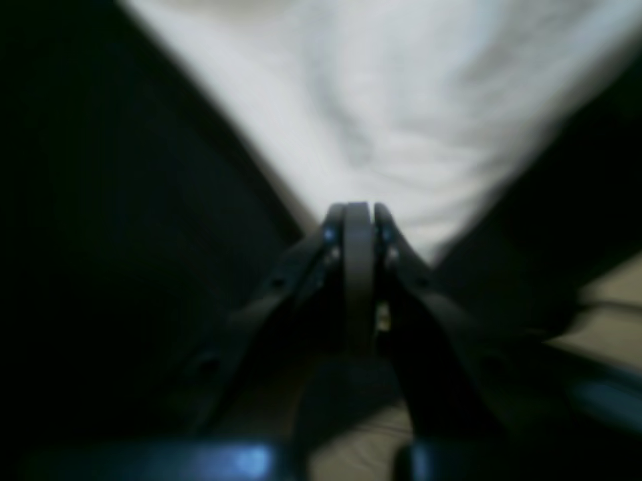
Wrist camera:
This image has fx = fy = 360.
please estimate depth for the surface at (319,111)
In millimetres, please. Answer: Approximately 189 mm.
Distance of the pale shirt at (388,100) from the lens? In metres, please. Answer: 0.188 m.
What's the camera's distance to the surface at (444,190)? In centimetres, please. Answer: It's roughly 19.2 cm from the lens.
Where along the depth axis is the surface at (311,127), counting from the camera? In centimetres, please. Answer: The depth is 18.9 cm.
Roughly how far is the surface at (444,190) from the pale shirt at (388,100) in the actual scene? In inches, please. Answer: Roughly 2.2 in.
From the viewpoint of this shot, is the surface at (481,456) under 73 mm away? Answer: yes
